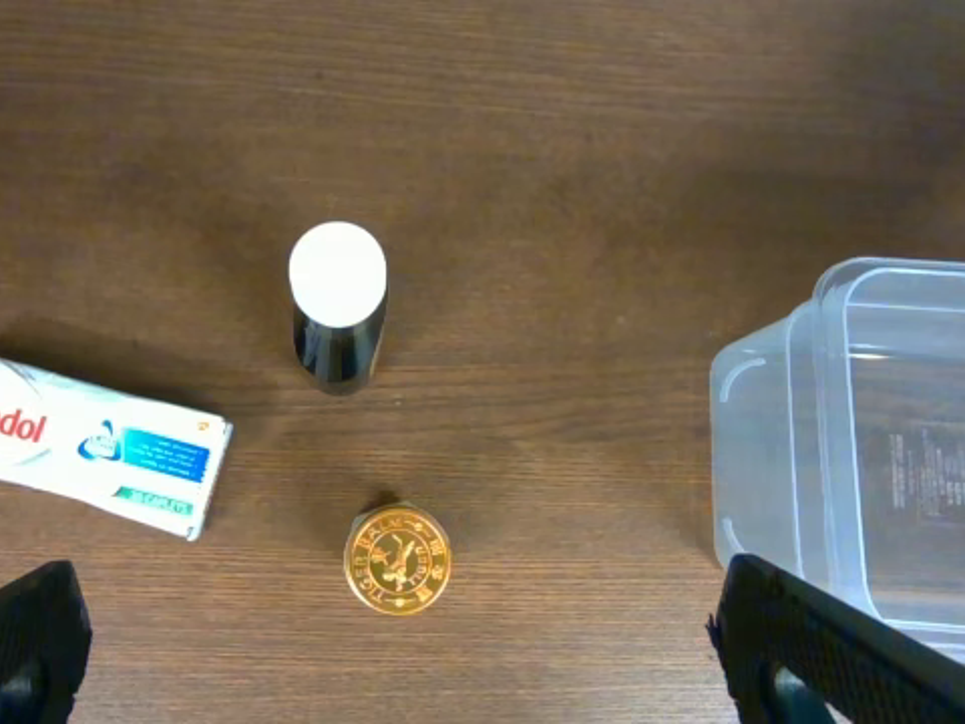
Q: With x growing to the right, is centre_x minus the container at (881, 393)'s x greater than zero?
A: no
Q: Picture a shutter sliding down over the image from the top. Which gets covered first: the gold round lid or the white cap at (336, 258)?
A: the white cap
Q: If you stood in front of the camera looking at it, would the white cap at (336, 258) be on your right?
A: yes
